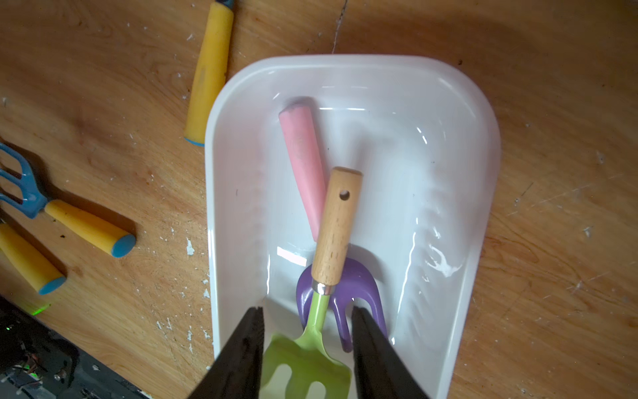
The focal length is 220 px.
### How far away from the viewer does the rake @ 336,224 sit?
154 millimeters

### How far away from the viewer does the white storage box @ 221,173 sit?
158 millimeters

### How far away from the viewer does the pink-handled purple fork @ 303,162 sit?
171 millimeters

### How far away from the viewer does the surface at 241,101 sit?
154 millimeters

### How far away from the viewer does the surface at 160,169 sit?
231 millimeters

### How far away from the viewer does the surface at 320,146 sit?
189 millimeters

